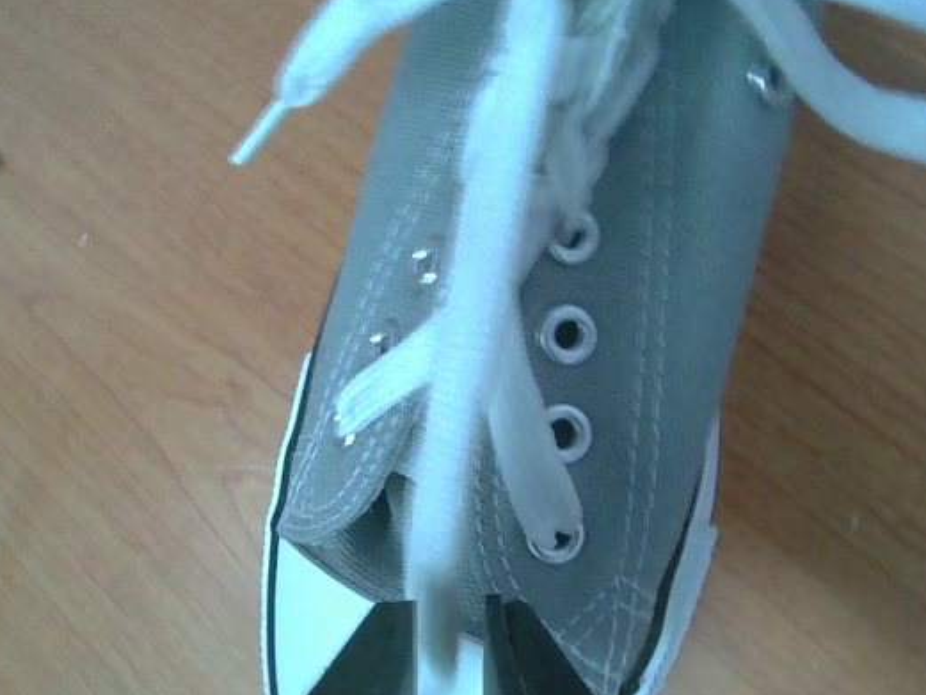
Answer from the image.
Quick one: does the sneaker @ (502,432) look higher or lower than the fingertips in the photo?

In the photo, the sneaker @ (502,432) appears higher than the fingertips.

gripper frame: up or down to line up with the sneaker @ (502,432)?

Shift up.

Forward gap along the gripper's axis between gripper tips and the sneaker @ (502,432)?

I'd say 1.8 centimeters.

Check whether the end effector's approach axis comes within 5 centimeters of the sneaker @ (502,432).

yes

